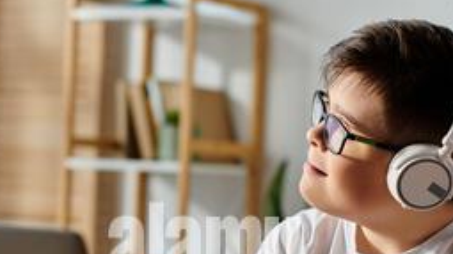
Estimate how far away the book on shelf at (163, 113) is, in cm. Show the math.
Edges: (116, 117), (233, 117)
Real size ≈ 34.7 cm
Apparent size = 233 - 116 = 117 px
Focal length ≈ 1420 px
Distance from the camera = focal length * real size / apparent size = 1420 * 34.7 / 117 = 421.1 cm
